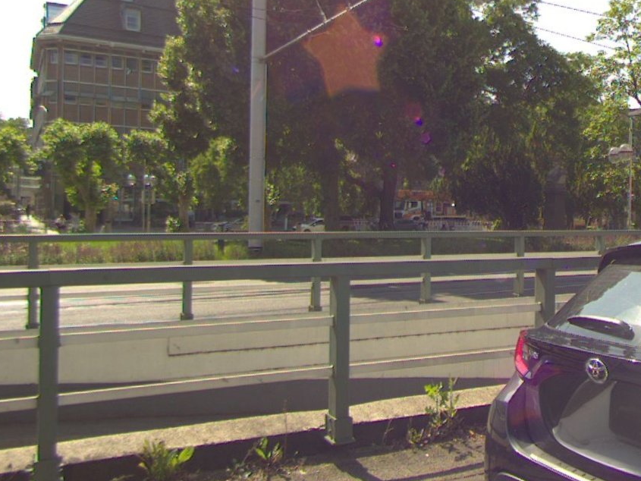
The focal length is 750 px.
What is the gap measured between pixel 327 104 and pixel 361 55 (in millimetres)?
2703

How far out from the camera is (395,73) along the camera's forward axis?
22.6m

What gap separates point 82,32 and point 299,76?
173ft

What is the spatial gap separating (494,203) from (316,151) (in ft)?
86.4

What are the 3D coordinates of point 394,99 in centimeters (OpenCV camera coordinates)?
(233, -426, 2342)

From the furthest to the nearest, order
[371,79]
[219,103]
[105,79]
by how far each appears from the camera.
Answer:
[105,79] > [219,103] > [371,79]

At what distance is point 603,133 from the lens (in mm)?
53824

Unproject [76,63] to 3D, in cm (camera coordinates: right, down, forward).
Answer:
(-2095, -1501, 7009)

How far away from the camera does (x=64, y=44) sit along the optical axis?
6839 cm

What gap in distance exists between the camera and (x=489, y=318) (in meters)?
2.79

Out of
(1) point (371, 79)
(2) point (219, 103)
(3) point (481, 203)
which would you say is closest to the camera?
(1) point (371, 79)

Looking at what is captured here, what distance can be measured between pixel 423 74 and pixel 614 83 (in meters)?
34.6

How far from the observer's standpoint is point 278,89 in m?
23.1

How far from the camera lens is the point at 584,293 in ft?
7.39

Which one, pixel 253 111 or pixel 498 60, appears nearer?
pixel 253 111

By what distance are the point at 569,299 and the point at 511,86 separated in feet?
126

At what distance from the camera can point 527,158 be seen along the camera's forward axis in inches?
2006

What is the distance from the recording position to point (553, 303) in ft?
7.89

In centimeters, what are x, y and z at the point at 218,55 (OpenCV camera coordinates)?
(-287, -516, 2240)

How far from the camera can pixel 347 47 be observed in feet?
71.2

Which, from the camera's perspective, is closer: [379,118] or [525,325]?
[525,325]

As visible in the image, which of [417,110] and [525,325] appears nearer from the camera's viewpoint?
[525,325]

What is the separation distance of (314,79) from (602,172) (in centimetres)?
3563
